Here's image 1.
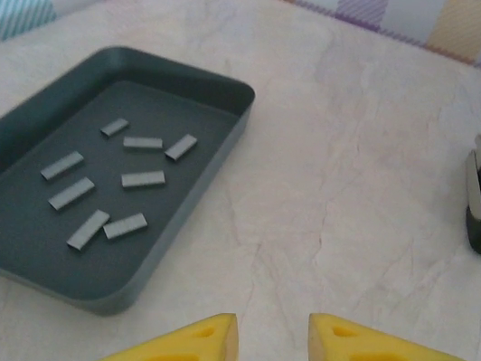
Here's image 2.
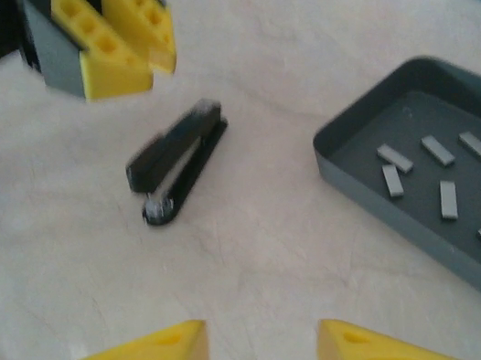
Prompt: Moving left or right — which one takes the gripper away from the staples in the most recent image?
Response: left

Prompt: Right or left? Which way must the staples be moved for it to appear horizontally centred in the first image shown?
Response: right

